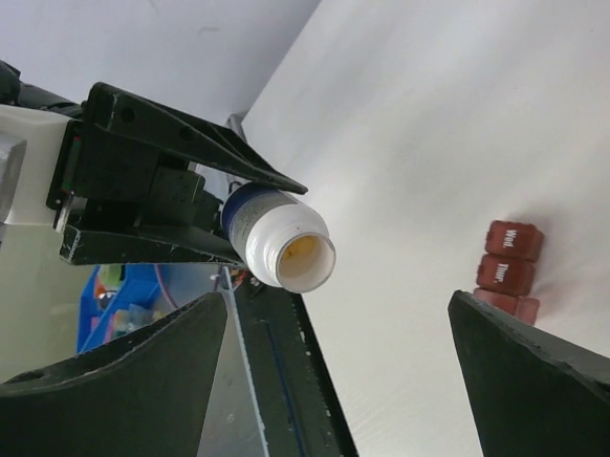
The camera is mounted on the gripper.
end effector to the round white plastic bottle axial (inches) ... 2.5
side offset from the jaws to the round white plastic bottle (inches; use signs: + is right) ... -1.2
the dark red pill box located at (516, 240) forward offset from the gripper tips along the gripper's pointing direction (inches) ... 5.2
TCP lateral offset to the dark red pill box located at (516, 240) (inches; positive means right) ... 5.6
